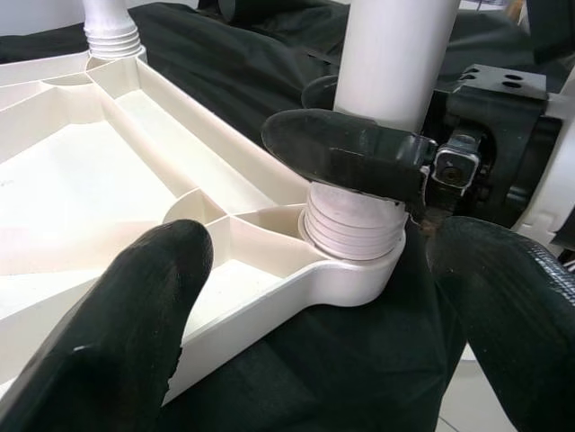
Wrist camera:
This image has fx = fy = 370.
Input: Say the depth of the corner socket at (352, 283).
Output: It's about 0.172 meters away.
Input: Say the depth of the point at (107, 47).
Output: It's about 0.297 meters away.
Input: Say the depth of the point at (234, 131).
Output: It's about 0.227 meters away.
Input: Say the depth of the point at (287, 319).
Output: It's about 0.176 meters away.
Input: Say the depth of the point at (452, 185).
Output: It's about 0.117 meters away.
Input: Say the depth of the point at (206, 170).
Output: It's about 0.234 meters away.
